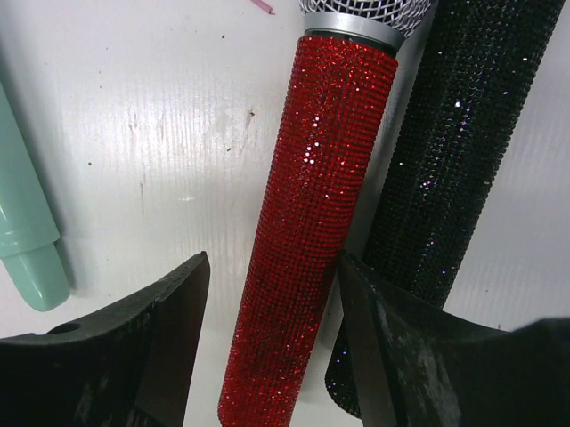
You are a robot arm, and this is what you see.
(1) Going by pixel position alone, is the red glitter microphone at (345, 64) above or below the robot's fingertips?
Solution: Above
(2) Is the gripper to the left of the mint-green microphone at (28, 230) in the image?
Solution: No
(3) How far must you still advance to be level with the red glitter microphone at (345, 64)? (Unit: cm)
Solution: 2.9
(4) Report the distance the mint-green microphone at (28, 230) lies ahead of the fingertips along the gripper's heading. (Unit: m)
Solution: 0.028
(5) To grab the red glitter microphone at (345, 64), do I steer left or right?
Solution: right
